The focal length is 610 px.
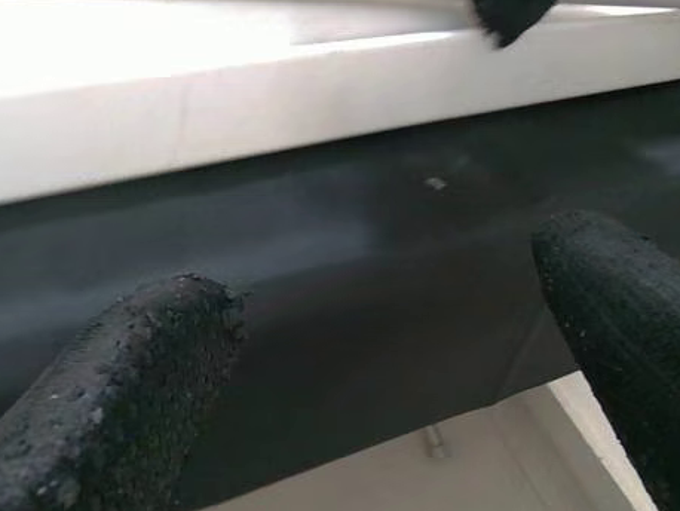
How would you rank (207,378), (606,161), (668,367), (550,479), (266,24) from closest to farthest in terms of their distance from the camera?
(668,367)
(207,378)
(266,24)
(606,161)
(550,479)

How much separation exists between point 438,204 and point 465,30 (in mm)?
58

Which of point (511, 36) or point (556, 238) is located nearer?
point (556, 238)

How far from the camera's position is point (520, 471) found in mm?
845

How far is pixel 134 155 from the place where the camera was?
6.93 inches

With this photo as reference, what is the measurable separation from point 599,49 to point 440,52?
74 mm

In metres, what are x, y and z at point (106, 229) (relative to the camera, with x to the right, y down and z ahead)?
(-0.065, -0.007, 0.171)

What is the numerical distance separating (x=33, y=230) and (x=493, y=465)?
79.8 cm

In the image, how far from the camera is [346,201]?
18.9 cm

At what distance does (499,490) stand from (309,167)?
0.754 m

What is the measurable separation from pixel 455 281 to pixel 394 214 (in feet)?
0.091

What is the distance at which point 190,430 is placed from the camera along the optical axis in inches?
3.27

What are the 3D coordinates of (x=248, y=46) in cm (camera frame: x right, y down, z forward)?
(-2.6, -5.9, 17.1)

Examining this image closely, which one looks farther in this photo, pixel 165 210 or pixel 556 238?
pixel 165 210

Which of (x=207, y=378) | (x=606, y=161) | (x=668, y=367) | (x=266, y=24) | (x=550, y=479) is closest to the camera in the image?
(x=668, y=367)

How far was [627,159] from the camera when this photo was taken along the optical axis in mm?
218

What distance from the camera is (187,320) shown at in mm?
85

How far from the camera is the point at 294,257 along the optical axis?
0.172 metres

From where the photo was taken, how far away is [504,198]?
19.6 centimetres

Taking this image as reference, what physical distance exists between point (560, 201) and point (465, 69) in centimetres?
5.5

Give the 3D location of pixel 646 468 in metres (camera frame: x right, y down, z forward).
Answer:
(0.037, 0.026, 0.072)

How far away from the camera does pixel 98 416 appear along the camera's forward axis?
0.064m

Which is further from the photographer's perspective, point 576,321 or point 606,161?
point 606,161
